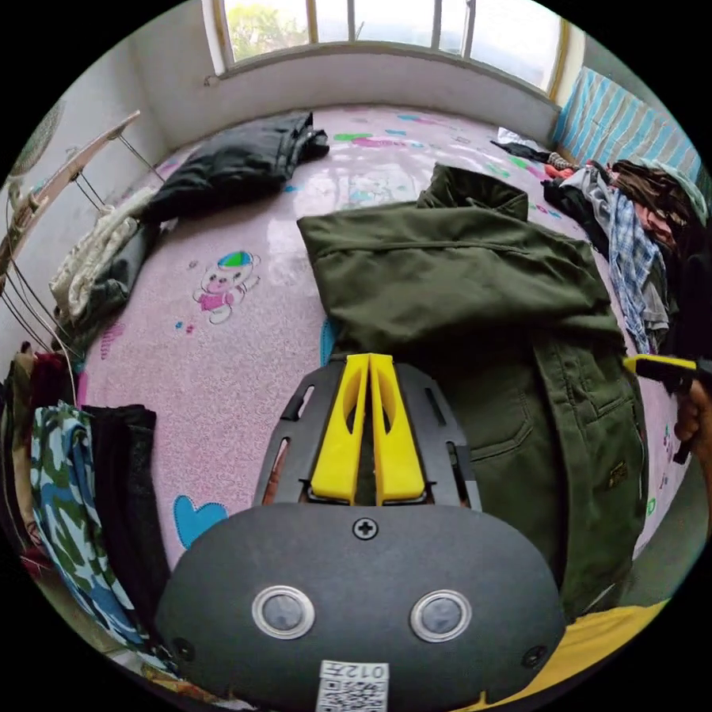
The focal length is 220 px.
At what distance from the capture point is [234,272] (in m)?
0.300

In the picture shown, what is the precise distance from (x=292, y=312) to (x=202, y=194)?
38.4 centimetres

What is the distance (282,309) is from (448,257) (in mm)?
212

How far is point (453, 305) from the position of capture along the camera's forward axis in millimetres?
193

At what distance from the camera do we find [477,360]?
220 mm

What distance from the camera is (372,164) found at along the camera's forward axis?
1.402ft

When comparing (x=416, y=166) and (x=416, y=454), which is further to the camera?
(x=416, y=166)

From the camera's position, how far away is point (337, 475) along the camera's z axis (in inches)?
2.55

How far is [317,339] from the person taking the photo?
253mm

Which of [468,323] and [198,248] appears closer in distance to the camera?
[468,323]

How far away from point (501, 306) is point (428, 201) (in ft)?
0.714

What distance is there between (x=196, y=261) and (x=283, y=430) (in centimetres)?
40.8

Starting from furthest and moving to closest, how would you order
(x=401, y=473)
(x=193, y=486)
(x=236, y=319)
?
1. (x=236, y=319)
2. (x=193, y=486)
3. (x=401, y=473)

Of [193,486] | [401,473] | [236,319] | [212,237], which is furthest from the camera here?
[212,237]

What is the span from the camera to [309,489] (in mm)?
63

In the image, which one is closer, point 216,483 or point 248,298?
point 216,483

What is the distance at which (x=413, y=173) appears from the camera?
0.408 meters

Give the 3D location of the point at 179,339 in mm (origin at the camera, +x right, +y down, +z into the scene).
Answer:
(-256, -25, 261)

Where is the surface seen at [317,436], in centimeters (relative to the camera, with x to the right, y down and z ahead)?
(-1.4, 2.9, 7.7)

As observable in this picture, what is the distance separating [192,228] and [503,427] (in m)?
0.656

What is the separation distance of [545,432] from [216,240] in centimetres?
58.2

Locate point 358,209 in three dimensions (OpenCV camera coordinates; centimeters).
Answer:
(0.4, -25.9, 34.4)

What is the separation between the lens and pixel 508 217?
0.851ft
